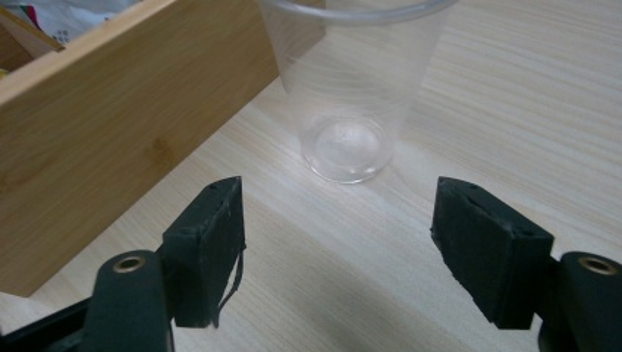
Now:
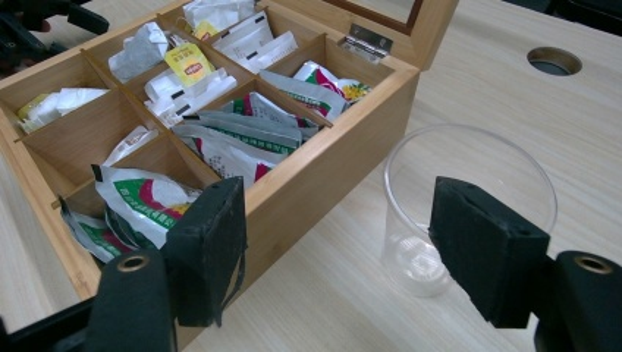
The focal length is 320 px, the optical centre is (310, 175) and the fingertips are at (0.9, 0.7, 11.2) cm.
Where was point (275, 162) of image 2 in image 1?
[119, 10]
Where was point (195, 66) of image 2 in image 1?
out of view
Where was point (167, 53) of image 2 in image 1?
out of view
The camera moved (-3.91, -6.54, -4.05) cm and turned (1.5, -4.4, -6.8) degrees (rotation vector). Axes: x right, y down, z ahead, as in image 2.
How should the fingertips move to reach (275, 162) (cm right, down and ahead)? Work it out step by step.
Match in image 1: (119, 10)
Lens distortion: small
With the camera's turn undone = (119, 10) rotated by (-1.5, 4.4, 6.8) degrees = (172, 8)
Parallax in y = 8 - 162 = -154 px
Pixels from centre = 8 - 175 = -167 px
Depth = (focal length * move down - pixels from centre * move ahead) / parallax = (320 * (-6.54) - (-167) * (-4.05)) / (-154) = (-2092.8 - 676.35) / (-154) = -2769.15 / (-154) = 18.0 cm
Right of the camera = (x - centre x) * depth / focal length = (275 - 310) * 18.0 / 320 = -2.0 cm
Down from the camera = (y - centre y) * depth / focal length = (162 - 175) * 18.0 / 320 = -0.7 cm
Offset = (right, down, depth) - fingertips = (-2.0, -0.7, 18.0) - (0.9, 0.7, 11.2) = (-2.9, -1.4, 6.8) cm
Would closing now pinch that exact spot? no
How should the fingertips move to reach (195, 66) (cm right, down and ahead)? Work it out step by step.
Match in image 1: out of view, so can't triangulate
Estimated depth ≈ 24.5 cm
Right of the camera = (x - centre x) * depth / focal length = (195 - 310) * 24.5 / 320 = -8.8 cm
Down from the camera = (y - centre y) * depth / focal length = (66 - 175) * 24.5 / 320 = -8.3 cm
Offset = (right, down, depth) - fingertips = (-8.8, -8.3, 24.5) - (0.9, 0.7, 11.2) = (-9.7, -9.0, 13.3) cm
Would closing now pinch that exact spot? no
